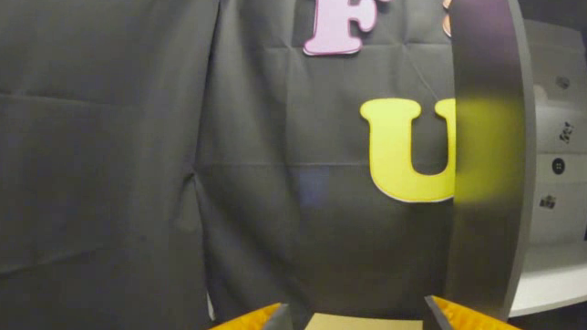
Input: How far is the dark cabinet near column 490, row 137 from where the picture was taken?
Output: approximately 0.373 m
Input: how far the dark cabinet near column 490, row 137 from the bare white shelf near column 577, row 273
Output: approximately 0.372 m
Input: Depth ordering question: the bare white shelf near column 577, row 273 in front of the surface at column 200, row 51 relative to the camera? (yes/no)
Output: yes
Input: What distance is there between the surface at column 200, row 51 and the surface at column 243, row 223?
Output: approximately 0.676 m
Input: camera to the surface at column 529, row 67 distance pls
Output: approximately 0.243 m
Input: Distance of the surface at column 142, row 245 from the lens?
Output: approximately 0.694 m
